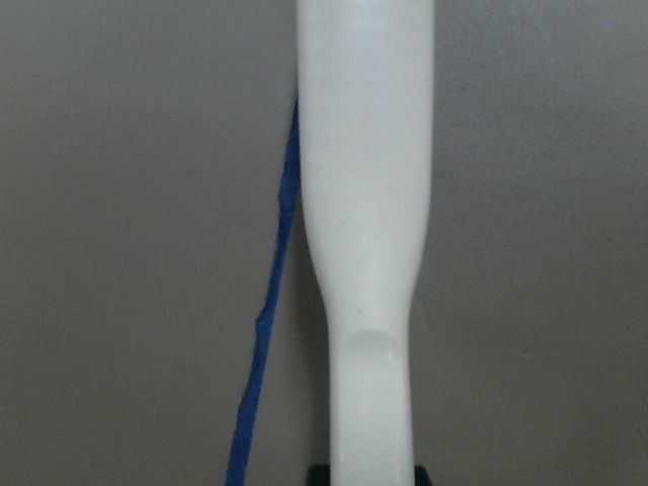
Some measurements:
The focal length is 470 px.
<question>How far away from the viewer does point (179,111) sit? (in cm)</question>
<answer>24.2 cm</answer>
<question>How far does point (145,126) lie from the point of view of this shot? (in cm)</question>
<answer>24.6 cm</answer>
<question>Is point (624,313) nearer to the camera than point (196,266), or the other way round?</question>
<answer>point (624,313)</answer>
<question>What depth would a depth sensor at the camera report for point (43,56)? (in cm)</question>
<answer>25.5 cm</answer>
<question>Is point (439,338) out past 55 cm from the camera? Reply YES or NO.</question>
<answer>NO</answer>
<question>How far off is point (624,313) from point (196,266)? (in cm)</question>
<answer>20.5 cm</answer>
